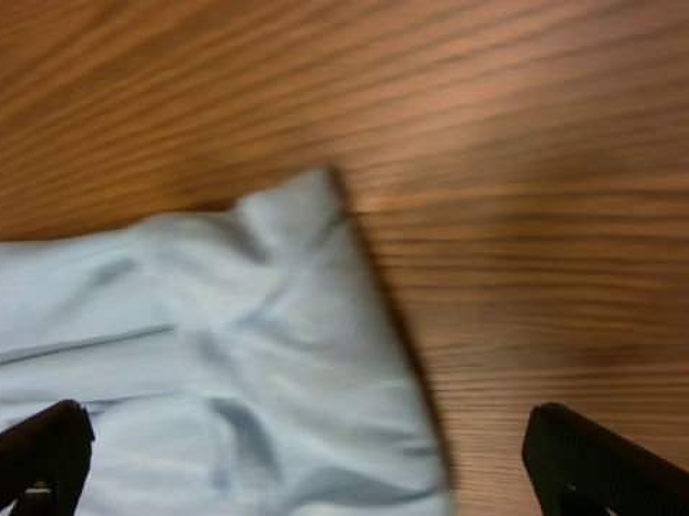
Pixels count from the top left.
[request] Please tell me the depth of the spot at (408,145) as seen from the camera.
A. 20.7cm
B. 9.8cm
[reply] A
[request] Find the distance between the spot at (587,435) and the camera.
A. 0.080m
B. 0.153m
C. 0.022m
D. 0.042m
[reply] A
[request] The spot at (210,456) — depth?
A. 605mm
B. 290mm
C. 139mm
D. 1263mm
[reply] B
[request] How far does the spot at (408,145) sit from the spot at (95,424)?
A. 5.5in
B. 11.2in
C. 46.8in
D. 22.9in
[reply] B
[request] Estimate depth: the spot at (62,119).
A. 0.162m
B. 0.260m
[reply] B
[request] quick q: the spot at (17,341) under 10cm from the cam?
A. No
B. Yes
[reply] A
